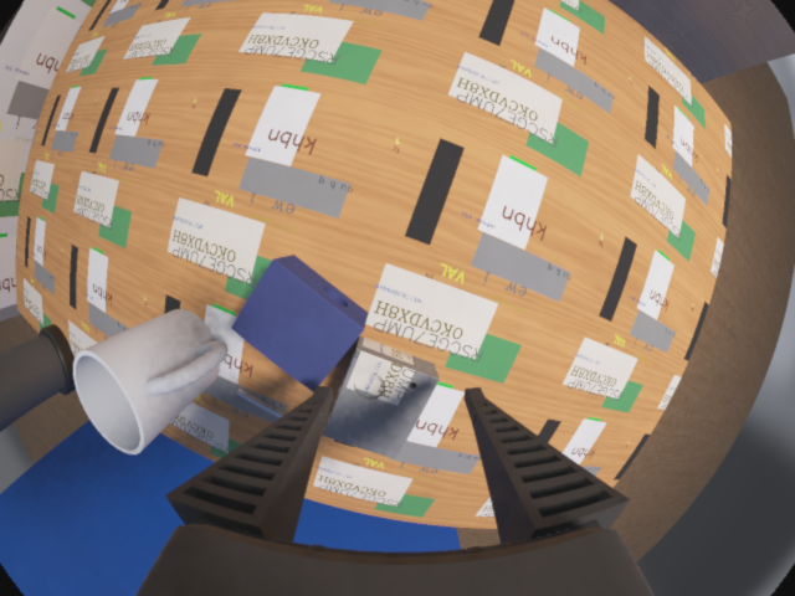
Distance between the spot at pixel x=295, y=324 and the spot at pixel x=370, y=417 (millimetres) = 79
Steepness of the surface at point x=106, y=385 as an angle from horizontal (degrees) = 90
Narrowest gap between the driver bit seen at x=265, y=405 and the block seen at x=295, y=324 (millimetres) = 52
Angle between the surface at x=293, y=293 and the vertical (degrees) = 90
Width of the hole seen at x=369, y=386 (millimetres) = 20
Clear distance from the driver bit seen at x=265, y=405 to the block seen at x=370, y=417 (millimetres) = 20
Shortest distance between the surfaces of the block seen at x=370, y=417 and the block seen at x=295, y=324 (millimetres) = 5
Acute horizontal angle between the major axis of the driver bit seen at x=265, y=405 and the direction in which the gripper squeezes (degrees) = 28
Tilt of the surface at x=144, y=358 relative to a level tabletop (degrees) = 90
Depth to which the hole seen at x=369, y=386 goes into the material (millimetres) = 4
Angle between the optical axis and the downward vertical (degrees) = 12
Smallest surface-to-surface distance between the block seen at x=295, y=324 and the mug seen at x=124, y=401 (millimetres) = 13
